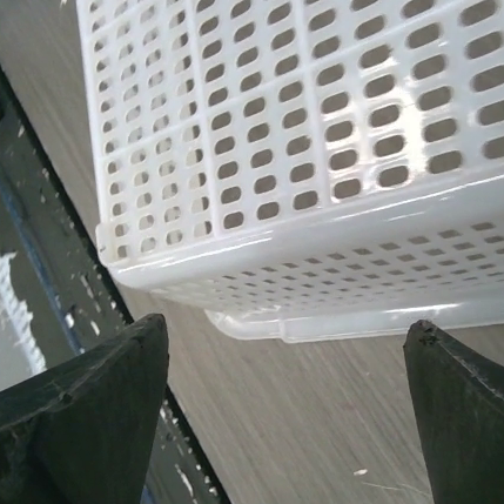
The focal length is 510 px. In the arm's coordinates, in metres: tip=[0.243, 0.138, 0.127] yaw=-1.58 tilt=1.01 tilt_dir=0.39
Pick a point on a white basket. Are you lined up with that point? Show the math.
White basket: at (400, 152)
Where the gripper would land if lowered vertically: (417, 309)
Offset right in the image ≈ 0.030 m (measured parallel to the ground, though from here the point appears left of the landing spot)
Offset up in the image ≈ 0.052 m
Image right, in the arm's axes = (cos(yaw), sin(yaw)) = (cos(-1.58), sin(-1.58)) = (-0.009, -1.000)
Image up, in the arm's axes = (-sin(yaw), cos(yaw)) = (1.000, -0.009)
Move = offset right × image right + offset up × image up = 0.030 × (-0.009, -1.000) + 0.052 × (1.000, -0.009) = (0.052, -0.030) m
Goal = tip + move = (0.243, 0.138) + (0.052, -0.030) = (0.295, 0.108) m
Length of the move = √(0.052² + (-0.030)²) = 0.060 m
Lined up (within 0.02 m)? 0.060 ≥ 0.02, so no
